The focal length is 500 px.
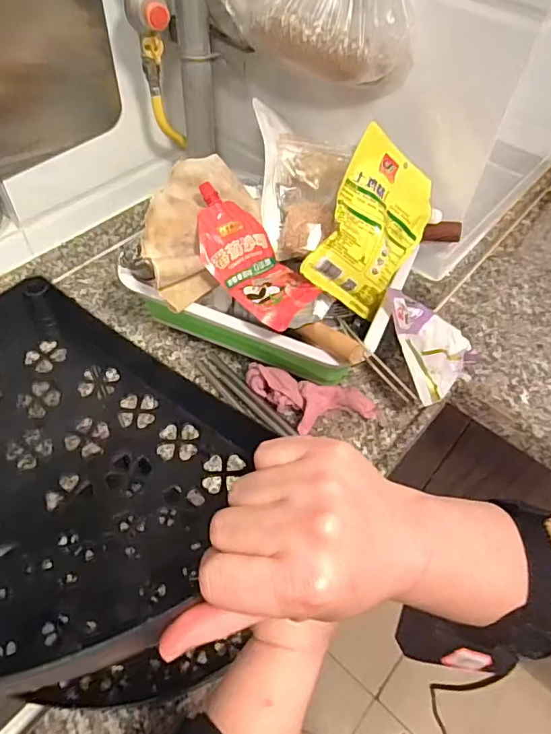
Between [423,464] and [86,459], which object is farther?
[423,464]

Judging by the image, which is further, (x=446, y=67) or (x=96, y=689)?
(x=446, y=67)

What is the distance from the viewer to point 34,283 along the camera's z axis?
1.174ft

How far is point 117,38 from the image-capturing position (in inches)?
27.29

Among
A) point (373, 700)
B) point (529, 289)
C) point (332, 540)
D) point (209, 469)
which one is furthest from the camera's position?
point (373, 700)

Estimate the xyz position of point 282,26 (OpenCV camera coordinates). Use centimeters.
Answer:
(0.8, -37.6, 55.6)

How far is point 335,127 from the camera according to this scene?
29.92 inches

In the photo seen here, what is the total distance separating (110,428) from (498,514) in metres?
0.24

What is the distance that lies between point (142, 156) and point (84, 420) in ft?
2.10

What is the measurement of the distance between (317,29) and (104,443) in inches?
19.92

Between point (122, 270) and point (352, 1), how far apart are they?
1.348 feet

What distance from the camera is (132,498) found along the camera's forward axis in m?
0.30

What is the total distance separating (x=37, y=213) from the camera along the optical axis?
0.75 m

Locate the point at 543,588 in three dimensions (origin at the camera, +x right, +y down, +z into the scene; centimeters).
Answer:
(13.8, 11.4, 25.8)

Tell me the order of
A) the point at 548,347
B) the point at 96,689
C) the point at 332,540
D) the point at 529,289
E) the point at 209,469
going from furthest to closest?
the point at 529,289 > the point at 548,347 > the point at 96,689 > the point at 209,469 > the point at 332,540

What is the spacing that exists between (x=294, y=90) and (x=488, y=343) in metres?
0.52

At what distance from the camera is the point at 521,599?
0.25m

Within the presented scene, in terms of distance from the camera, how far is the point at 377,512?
0.766ft

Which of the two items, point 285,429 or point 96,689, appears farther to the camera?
point 285,429

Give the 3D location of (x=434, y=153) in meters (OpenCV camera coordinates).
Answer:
(0.227, -0.305, 0.720)

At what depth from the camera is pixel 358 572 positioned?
0.21 meters

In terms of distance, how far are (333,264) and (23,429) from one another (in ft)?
1.36

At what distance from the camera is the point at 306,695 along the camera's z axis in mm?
285
